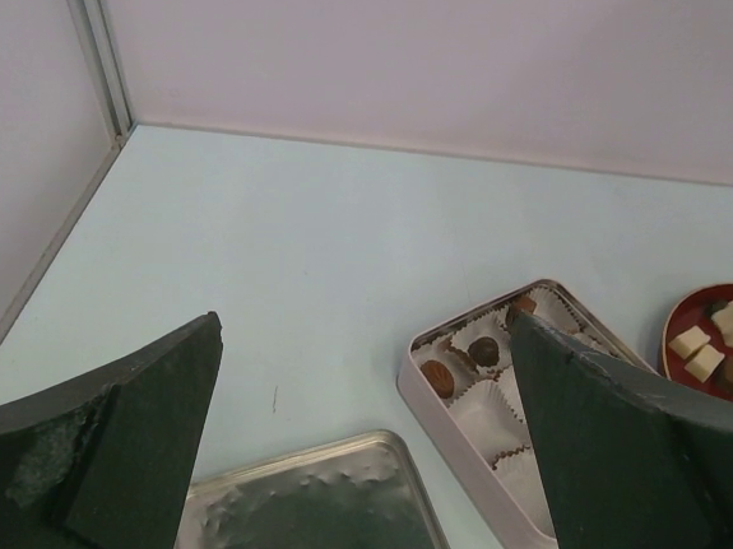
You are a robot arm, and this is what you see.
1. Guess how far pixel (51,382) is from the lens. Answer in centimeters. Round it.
41 cm.
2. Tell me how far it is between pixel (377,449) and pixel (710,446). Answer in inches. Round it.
14 in.
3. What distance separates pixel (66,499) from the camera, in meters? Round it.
0.08 m.
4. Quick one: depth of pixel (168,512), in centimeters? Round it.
11 cm.
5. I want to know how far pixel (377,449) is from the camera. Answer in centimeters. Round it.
40 cm.
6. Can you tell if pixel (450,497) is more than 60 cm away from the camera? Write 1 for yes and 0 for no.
0
